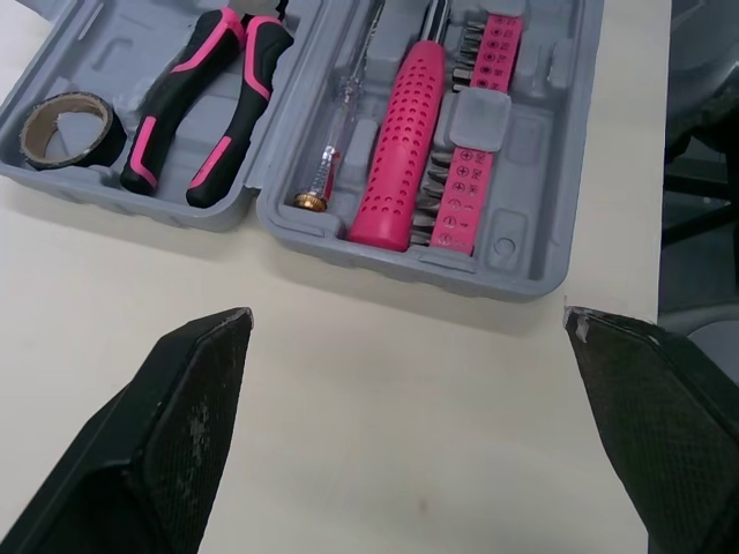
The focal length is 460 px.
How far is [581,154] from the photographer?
17.9cm

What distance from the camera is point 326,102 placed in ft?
0.655

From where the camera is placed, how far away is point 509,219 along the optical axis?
18.3cm

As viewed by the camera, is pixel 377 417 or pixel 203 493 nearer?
pixel 203 493

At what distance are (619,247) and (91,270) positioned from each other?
0.713ft

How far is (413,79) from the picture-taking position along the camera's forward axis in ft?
0.634

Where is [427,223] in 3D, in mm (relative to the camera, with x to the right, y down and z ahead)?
(21, -20, 177)

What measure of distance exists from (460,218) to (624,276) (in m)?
0.071

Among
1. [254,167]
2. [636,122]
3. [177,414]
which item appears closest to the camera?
[177,414]

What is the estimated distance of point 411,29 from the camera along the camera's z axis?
211mm

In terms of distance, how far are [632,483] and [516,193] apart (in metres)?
0.132

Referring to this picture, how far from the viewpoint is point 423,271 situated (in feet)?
0.541

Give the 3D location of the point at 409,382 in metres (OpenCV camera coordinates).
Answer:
(0.013, 0.039, 0.168)

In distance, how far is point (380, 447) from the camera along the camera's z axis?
161 mm

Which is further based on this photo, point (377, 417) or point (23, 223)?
point (23, 223)

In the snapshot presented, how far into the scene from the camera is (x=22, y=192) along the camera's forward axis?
0.662ft

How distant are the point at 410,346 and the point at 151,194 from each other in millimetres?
125

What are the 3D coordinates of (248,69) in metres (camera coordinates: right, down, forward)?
(-0.055, -0.091, 0.200)

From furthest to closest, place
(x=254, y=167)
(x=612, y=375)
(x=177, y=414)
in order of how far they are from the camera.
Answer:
1. (x=254, y=167)
2. (x=612, y=375)
3. (x=177, y=414)

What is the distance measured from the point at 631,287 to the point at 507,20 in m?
0.131

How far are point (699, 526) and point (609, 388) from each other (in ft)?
0.086

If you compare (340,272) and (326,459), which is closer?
(326,459)

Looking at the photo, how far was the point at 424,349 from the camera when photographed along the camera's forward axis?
0.566ft
